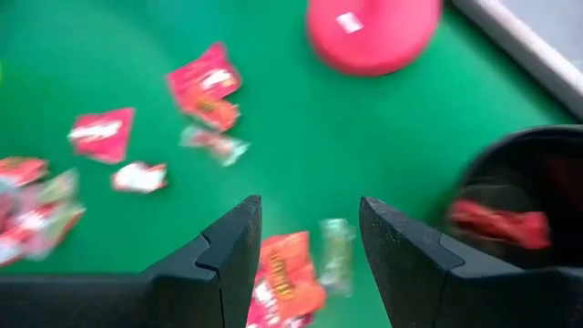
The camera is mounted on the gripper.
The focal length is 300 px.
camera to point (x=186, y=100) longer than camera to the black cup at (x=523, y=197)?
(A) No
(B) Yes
(B)

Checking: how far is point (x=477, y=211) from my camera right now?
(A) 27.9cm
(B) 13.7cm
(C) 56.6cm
(A)

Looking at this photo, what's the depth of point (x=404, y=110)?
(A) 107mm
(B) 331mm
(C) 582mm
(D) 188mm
(B)

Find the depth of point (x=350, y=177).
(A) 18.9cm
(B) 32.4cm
(B)

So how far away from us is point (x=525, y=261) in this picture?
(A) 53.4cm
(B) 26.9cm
(B)

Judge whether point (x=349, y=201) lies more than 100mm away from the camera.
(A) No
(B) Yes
(B)

